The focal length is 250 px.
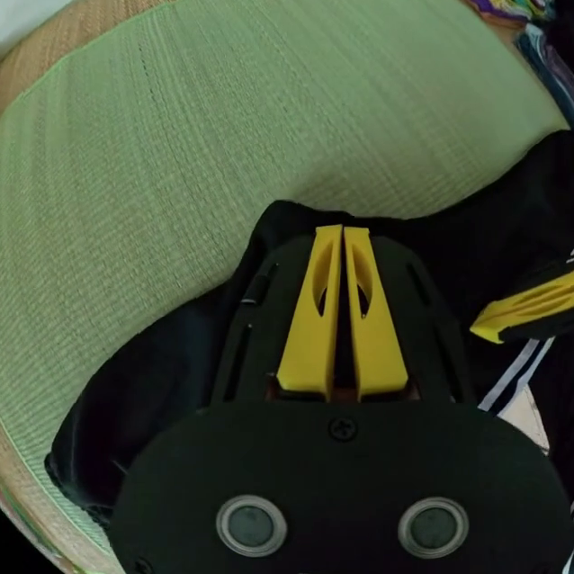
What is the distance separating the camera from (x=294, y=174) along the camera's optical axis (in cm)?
19.8

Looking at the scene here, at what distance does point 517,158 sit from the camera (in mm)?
215

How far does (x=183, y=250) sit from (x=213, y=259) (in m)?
0.025

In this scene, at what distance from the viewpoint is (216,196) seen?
19.5cm

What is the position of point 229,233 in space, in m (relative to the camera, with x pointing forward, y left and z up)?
(0.196, 0.046, 0.040)

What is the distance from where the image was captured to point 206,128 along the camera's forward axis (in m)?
0.194

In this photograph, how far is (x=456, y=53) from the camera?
0.211 m

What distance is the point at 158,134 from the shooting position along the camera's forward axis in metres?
0.191

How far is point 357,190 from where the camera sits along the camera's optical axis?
0.660 ft

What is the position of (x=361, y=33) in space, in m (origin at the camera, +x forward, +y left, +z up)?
(0.202, -0.076, 0.315)

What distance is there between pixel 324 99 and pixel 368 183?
3.91 inches

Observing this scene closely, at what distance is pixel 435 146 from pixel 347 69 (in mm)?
131

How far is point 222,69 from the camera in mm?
194

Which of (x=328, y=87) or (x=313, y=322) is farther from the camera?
(x=328, y=87)

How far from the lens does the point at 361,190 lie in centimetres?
20.1

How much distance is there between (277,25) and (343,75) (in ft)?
0.371

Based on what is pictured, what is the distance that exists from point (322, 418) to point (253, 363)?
27 millimetres

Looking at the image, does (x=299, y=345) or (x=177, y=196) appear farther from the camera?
(x=177, y=196)

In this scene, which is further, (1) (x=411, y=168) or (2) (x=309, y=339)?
(1) (x=411, y=168)

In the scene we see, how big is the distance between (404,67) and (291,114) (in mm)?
172

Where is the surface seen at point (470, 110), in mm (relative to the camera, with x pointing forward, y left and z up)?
(210, -230, 222)
